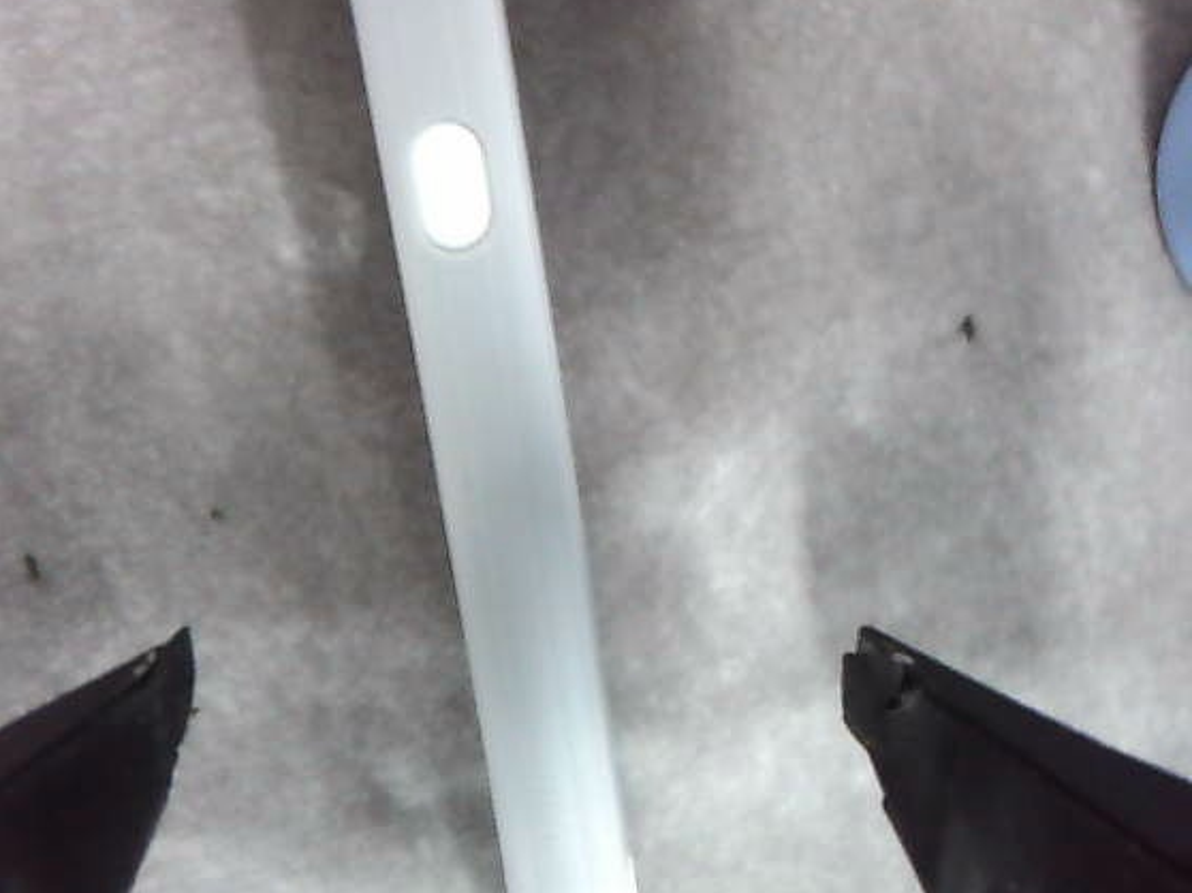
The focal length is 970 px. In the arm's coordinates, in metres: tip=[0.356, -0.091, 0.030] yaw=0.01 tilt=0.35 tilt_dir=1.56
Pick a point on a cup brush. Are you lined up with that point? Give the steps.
Cup brush: at (490, 492)
Where the gripper would land: (524, 659)
Offset right in the image ~ -0.004 m
Offset up in the image ~ 0.024 m
Image right, in the arm's axes = (cos(yaw), sin(yaw)) = (cos(0.01), sin(0.01)) = (1.000, 0.010)
Image up, in the arm's axes = (-sin(yaw), cos(yaw)) = (-0.010, 1.000)
Move = offset right * image right + offset up * image up = -0.004 * (1.000, 0.010) + 0.024 * (-0.010, 1.000) = (-0.004, 0.024) m
Goal = tip + move = (0.356, -0.091) + (-0.004, 0.024) = (0.352, -0.067) m
Length of the move = sqrt((-0.004)**2 + 0.024**2) = 0.024 m
Lined up (within 0.02 m)? 0.024 >= 0.02, so no
